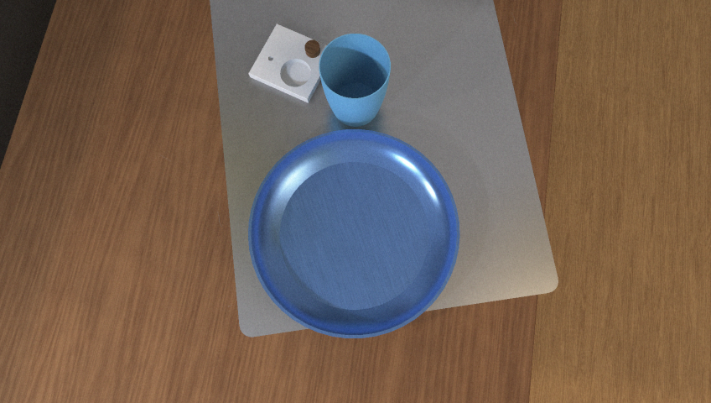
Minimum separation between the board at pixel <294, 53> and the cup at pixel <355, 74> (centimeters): 2.4
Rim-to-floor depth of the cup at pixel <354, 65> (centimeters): 10.0
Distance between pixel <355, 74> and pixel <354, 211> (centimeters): 17.2
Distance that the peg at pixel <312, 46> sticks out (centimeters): 1.1
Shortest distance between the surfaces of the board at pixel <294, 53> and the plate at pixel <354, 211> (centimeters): 6.1
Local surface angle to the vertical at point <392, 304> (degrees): 67
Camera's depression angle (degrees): 77
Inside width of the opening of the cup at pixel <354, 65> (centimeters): 7.6
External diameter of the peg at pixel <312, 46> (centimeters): 1.9
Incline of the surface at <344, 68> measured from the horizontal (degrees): 83
